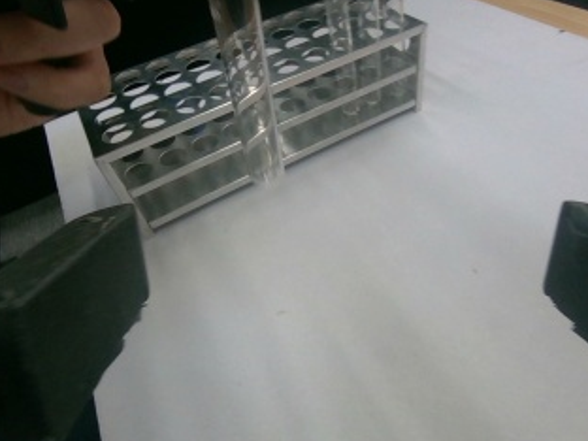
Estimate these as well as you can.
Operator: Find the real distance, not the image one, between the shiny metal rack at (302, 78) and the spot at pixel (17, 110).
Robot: Best guess: 0.160m.
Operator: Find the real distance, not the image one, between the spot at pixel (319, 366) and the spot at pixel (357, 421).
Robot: Best guess: 0.032m.
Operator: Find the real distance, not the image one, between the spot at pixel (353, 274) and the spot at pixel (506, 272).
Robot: Best guess: 0.086m.
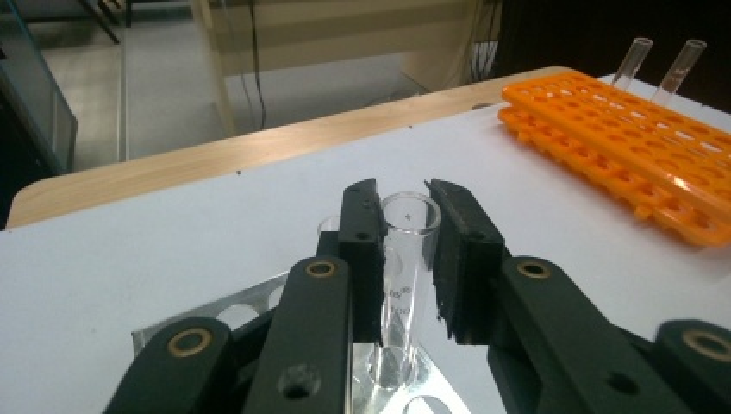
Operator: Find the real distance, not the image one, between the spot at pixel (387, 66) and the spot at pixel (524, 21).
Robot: Best guess: 1.172m.
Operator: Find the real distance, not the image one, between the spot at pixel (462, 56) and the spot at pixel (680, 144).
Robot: Best guess: 1.627m.
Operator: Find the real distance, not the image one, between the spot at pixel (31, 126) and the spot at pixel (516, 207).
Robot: Best guess: 1.387m.
